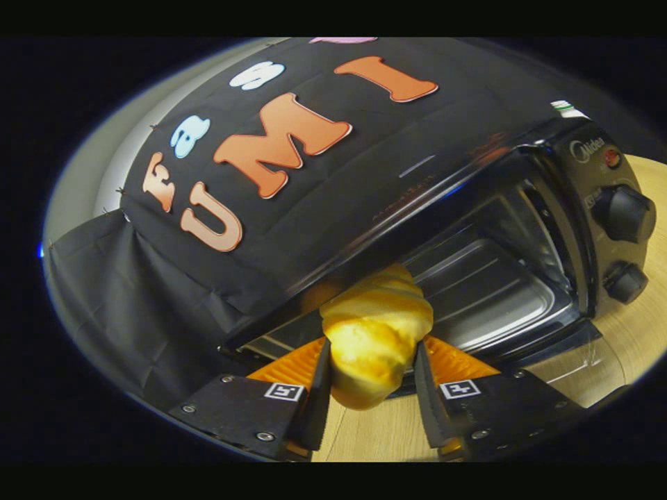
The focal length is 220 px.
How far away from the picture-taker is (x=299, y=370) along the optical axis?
0.326 ft

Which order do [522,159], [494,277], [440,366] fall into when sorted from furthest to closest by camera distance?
[494,277] → [440,366] → [522,159]

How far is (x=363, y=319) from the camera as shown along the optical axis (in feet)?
0.39

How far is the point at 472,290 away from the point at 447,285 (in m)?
0.03

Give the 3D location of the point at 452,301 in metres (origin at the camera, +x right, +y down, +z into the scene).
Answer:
(0.106, 0.053, 0.177)

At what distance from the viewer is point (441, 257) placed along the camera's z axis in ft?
0.76

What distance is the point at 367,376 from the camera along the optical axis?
0.10 metres

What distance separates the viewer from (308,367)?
0.10 metres

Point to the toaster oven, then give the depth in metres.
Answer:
(478, 229), 0.208 metres

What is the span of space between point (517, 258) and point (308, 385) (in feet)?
0.62

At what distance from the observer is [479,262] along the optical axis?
0.18 meters

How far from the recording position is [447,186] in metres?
0.08

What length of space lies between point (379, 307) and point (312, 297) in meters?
0.04

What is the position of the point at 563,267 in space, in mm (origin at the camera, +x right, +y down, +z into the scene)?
(136, 12, 79)

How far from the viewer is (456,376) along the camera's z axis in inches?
2.99

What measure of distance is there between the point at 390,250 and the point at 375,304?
0.04 meters

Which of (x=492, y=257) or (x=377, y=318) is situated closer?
(x=377, y=318)

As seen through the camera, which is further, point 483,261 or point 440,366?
point 483,261
